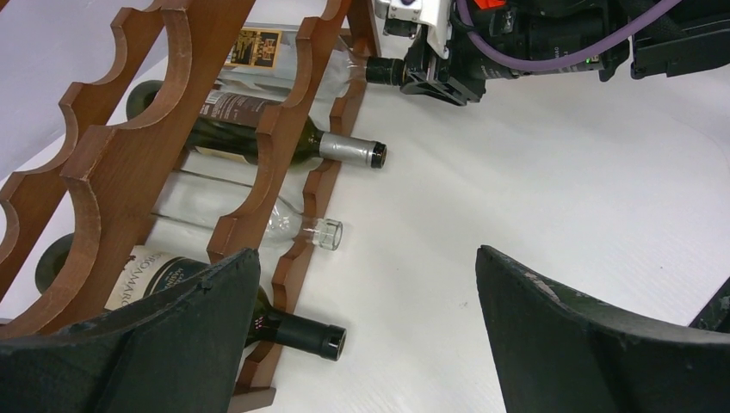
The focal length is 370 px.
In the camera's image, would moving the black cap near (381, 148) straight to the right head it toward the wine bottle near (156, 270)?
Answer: no
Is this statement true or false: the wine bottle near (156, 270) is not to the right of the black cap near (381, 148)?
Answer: true
